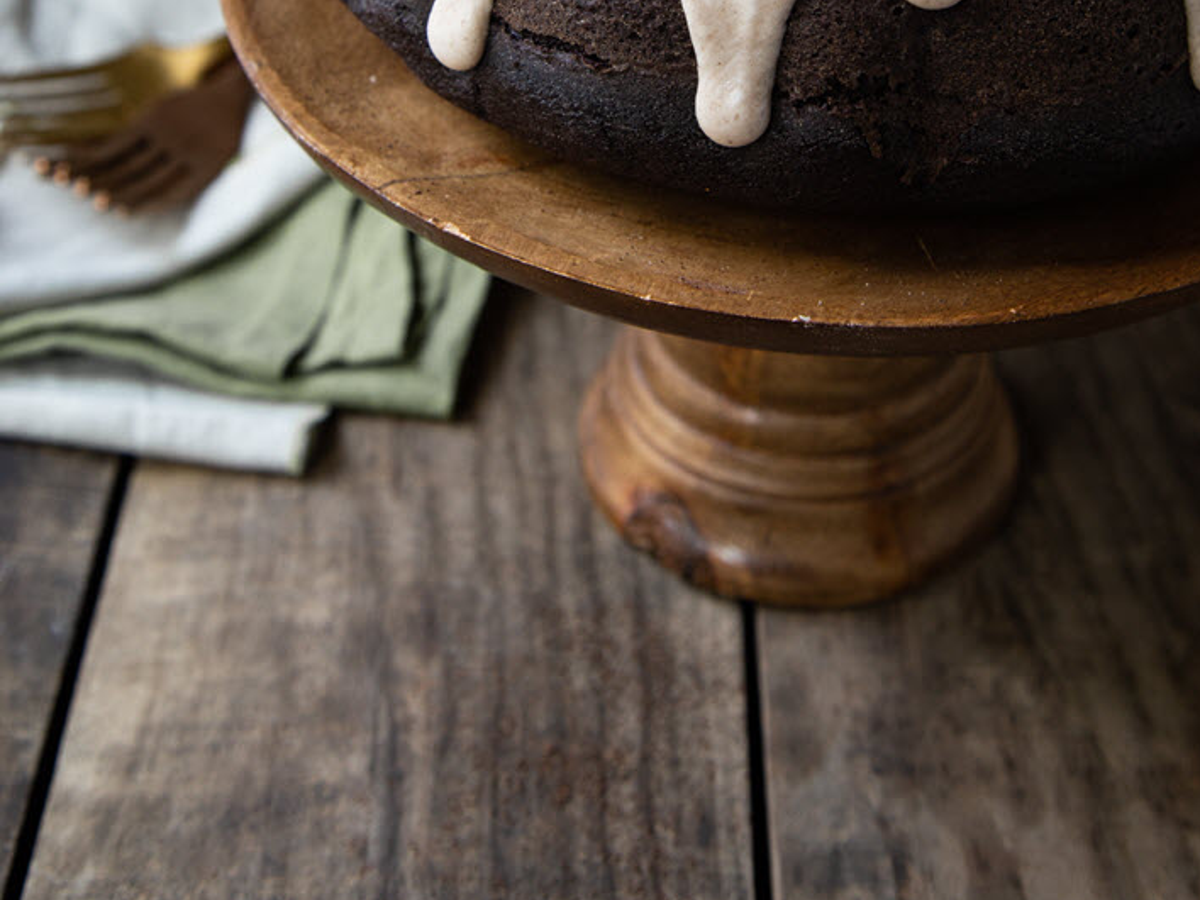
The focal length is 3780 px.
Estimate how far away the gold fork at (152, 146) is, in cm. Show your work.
Edges: (44, 180), (243, 71)
True size ≈ 5.8 cm
Size in the image = √((243 − 44)² + (180 − 71)²) = 227 px
Depth = focal length × true size / size in the image = 3780 × 5.8 / 227 = 96.6 cm
